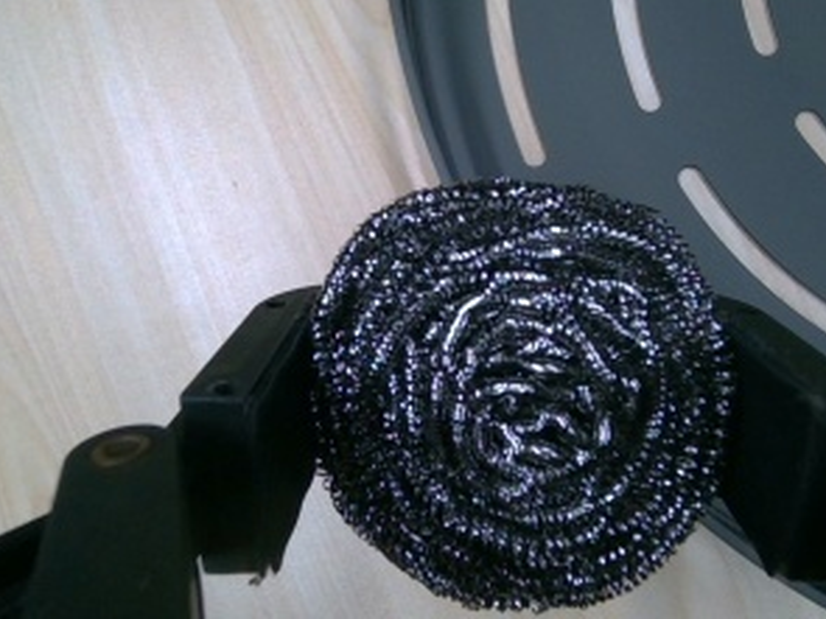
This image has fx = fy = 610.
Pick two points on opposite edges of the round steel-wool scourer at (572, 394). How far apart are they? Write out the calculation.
Real size ≈ 4.8 cm
Endpoints: (315, 394), (729, 394)
Size in pixels = 729 - 315 = 414 px
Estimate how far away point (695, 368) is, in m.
0.07
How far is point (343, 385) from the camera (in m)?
0.07
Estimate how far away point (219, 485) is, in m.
0.07
